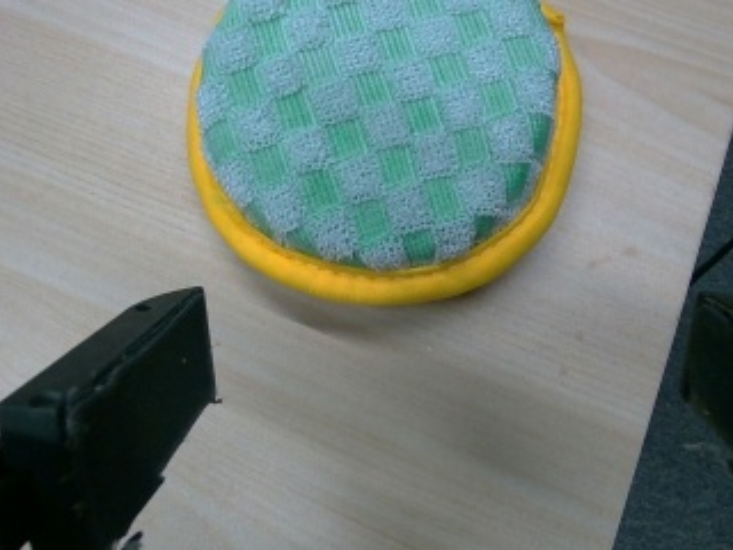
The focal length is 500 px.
[INFO] farthest of the spot at pixel [420, 51] and the spot at pixel [200, 46]: spot at pixel [200, 46]
[INFO] the spot at pixel [704, 376] z distance from camera (mm): 81
[INFO] depth of the spot at pixel [653, 383] (mm): 142
[INFO] larger camera distance the spot at pixel [713, 358] or the spot at pixel [461, 321]: spot at pixel [461, 321]
[INFO] lens-to-spot at pixel [365, 381] distance (mm): 149
[INFO] straight-line distance the spot at pixel [653, 383] to the spot at pixel [420, 51] (mm): 119
